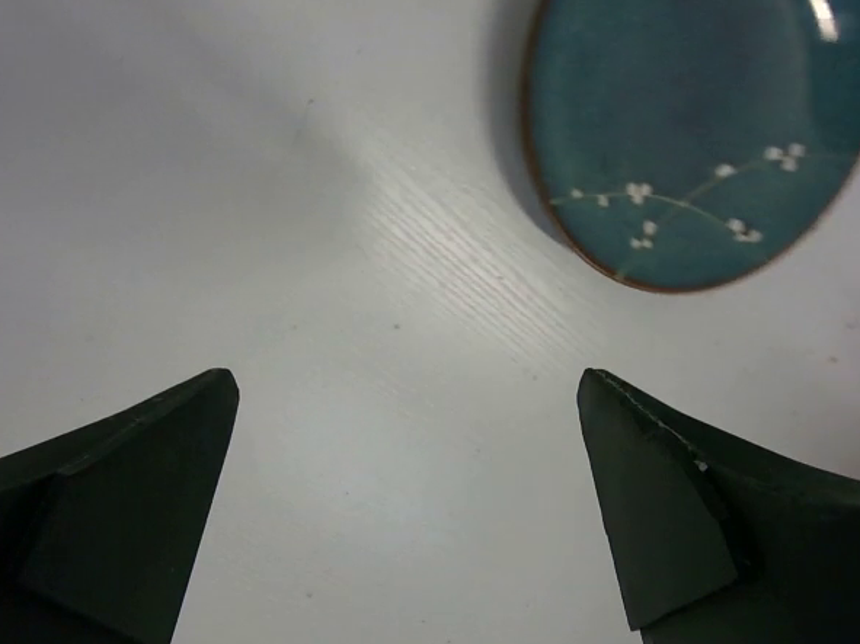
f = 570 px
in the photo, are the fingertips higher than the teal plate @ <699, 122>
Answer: no
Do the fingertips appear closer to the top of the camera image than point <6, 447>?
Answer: yes
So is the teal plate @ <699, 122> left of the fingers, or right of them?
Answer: right
